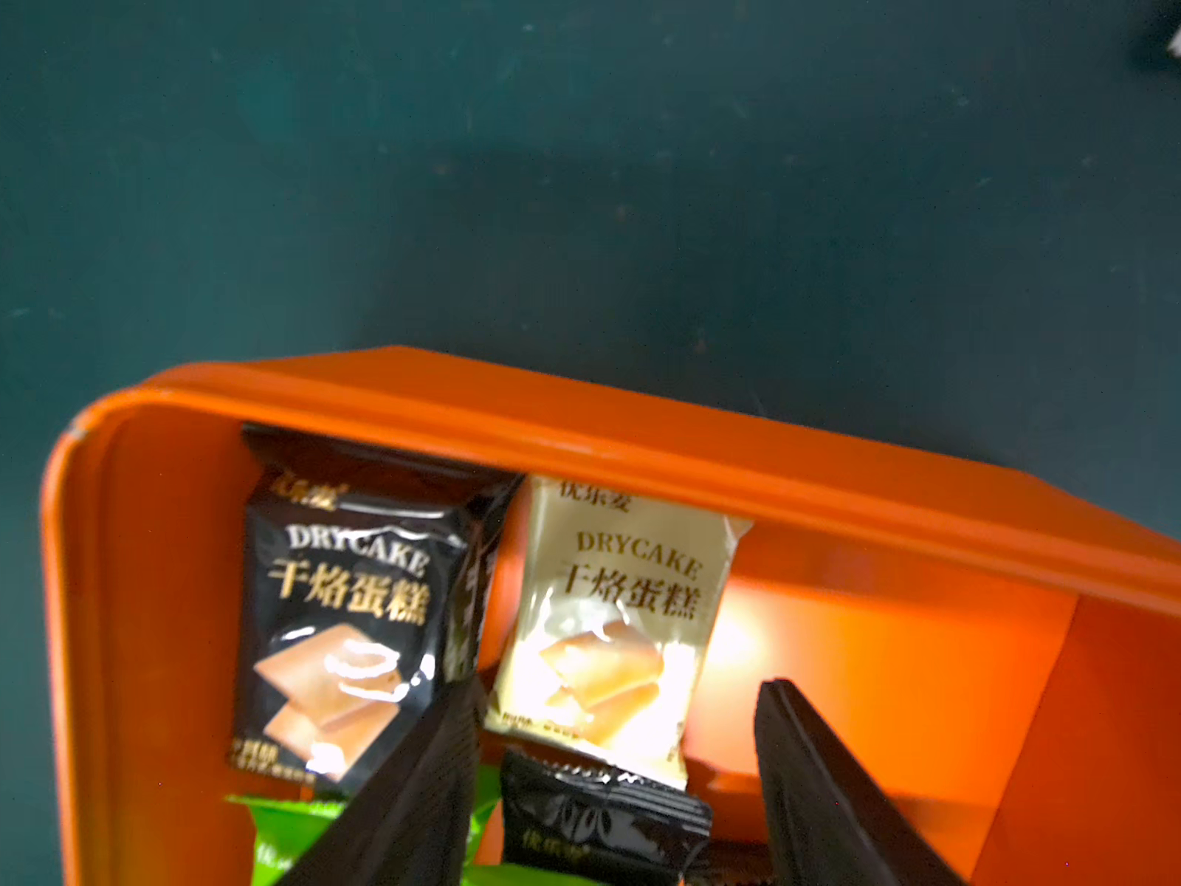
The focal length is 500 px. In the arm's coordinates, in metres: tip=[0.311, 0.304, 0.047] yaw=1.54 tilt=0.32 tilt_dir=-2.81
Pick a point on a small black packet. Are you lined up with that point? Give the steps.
Small black packet: pixel (596, 820)
Spot straight below the gripper: (607, 666)
Gap right in the image ~ -0.002 m
Gap up in the image ~ -0.037 m
Image right, in the arm's axes = (cos(yaw), sin(yaw)) = (cos(1.54), sin(1.54)) = (0.031, 1.000)
Image up, in the arm's axes = (-sin(yaw), cos(yaw)) = (-1.000, 0.031)
Move = gap right * image right + gap up * image up = -0.002 * (0.031, 1.000) + (-0.037) * (-1.000, 0.031) = (0.037, -0.003) m
Target = tip + move = (0.311, 0.304) + (0.037, -0.003) = (0.348, 0.301) m
Distance to move = sqrt(0.037**2 + (-0.003)**2) = 0.037 m
Lined up (within 0.02 m)? 0.037 >= 0.02, so no
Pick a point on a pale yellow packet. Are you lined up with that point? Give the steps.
Pale yellow packet: pixel (617, 612)
Spot straight below the gripper: (607, 666)
Gap right in the image ~ 0.003 m
Gap up in the image ~ 0.013 m
Image right, in the arm's axes = (cos(yaw), sin(yaw)) = (cos(1.54), sin(1.54)) = (0.031, 1.000)
Image up, in the arm's axes = (-sin(yaw), cos(yaw)) = (-1.000, 0.031)
Move = gap right * image right + gap up * image up = 0.003 * (0.031, 1.000) + 0.013 * (-1.000, 0.031) = (-0.013, 0.003) m
Target = tip + move = (0.311, 0.304) + (-0.013, 0.003) = (0.298, 0.307) m
Distance to move = sqrt((-0.013)**2 + 0.003**2) = 0.013 m
Lined up (within 0.02 m)? 0.013 < 0.02, so yes
